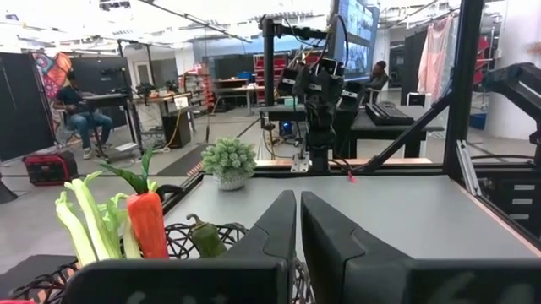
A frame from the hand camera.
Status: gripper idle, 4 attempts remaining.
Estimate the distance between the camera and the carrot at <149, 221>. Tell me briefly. 13.2 inches.
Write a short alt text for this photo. A robot gripper reaches over a light tabletop with vegetables in a dark basket and a small potted plant, in a busy workshop.
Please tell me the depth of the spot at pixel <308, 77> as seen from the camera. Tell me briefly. The camera is 22.7 inches from the spot at pixel <308, 77>.
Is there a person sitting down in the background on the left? Yes, someone is seated there.
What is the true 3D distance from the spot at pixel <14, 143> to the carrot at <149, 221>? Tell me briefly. The distance is about 167.7 inches.
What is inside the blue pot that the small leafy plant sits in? The pot is white, not blue, and holds the plant.
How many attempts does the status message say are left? 4 attempts
